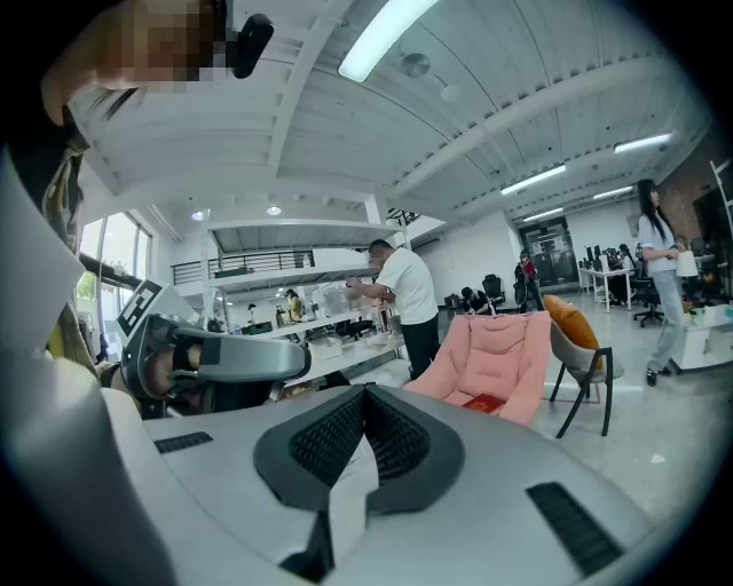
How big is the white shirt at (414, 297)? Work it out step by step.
Actual size ≈ 63.1 cm
Edge pixels: (391, 255), (428, 320)
Size in pixels = √((428 − 391)² + (320 − 255)²) = 75 px
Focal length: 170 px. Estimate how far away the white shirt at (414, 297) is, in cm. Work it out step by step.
Distance = focal length × actual size ÷ size in pixels = 170 × 63.1 ÷ 75 = 143.0 cm
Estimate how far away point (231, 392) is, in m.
0.104
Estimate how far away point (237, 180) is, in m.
1.464
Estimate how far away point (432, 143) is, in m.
1.747
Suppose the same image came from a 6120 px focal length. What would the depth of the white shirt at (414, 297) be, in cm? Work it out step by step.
Distance = focal length × actual size ÷ size in pixels = 6120 × 63.1 ÷ 75 = 5149.0 cm
